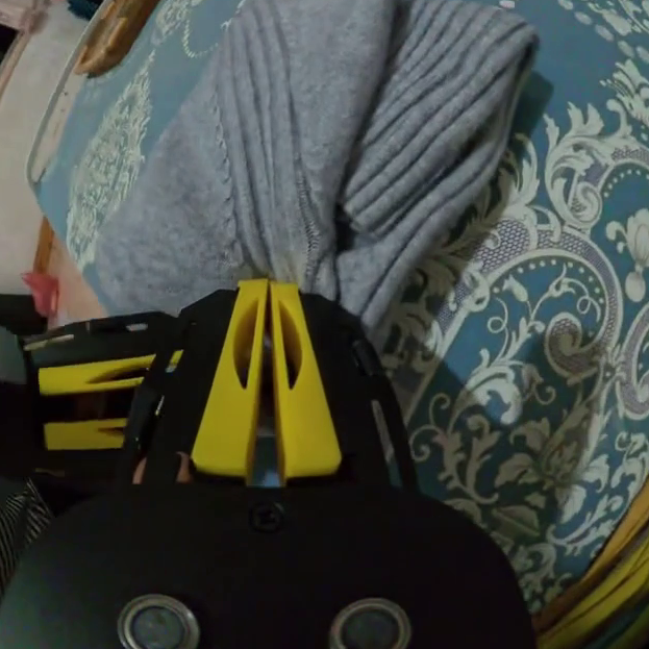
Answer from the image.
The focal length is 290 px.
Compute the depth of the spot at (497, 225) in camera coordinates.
17.1 cm
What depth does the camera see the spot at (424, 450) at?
19.1 cm
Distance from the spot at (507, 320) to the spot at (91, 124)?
93.7 cm
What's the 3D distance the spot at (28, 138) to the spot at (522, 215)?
331.5 cm
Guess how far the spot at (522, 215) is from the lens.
16.4 cm
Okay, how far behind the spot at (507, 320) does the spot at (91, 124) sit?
30.8 cm
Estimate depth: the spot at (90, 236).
41.7 cm
